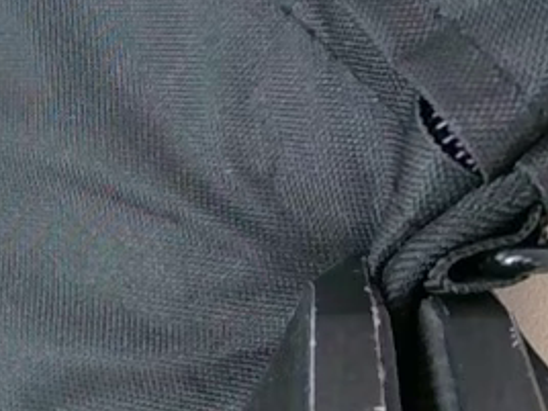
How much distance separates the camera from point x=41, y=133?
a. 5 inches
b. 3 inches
a
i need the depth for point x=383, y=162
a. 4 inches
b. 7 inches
a
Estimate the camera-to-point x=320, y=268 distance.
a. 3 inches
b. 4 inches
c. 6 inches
b
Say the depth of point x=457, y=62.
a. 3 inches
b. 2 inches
a
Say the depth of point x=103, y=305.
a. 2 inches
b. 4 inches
b
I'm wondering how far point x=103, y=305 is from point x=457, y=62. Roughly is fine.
2 inches
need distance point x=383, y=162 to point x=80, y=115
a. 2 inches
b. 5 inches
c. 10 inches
a
